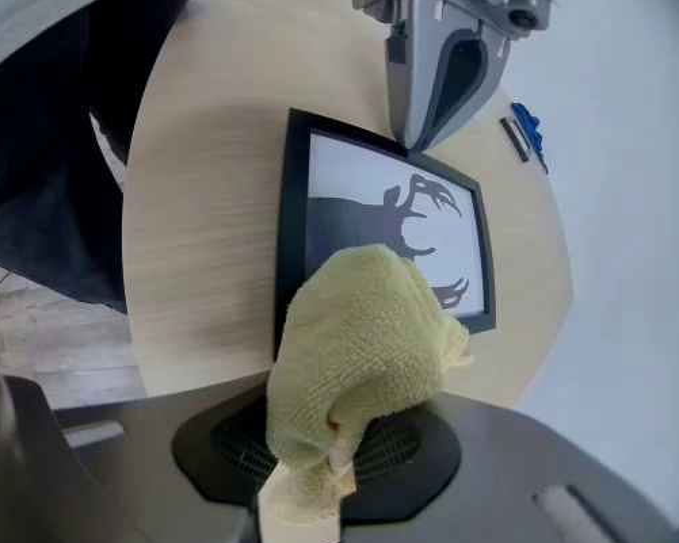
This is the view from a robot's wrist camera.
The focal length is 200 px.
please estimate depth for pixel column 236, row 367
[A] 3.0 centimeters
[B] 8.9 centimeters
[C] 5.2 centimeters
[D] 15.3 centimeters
[B]
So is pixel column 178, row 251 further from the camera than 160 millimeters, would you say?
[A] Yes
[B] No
[B]
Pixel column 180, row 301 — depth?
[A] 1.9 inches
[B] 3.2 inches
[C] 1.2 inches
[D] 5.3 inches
[B]
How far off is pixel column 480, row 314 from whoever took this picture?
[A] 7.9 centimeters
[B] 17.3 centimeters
[B]
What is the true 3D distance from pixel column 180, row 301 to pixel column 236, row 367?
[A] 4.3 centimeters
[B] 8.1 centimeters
[A]
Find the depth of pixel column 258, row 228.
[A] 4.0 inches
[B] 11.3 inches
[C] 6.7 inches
[A]
